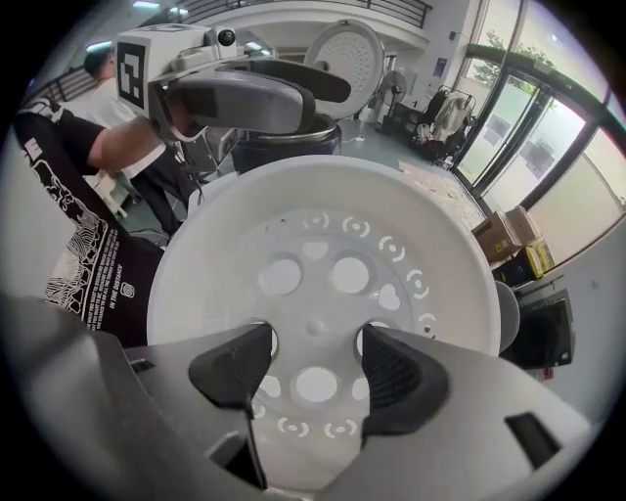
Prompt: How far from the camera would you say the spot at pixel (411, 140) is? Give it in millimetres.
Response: Roughly 2735 millimetres.

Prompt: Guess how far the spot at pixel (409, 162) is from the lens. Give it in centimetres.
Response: I'd say 221.1 centimetres.

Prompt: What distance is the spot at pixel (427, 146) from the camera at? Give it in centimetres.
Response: 233.4 centimetres from the camera.

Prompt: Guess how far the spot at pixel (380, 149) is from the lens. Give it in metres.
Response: About 2.403 metres from the camera.

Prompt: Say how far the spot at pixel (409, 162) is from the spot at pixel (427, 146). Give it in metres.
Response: That's roughly 0.979 metres.

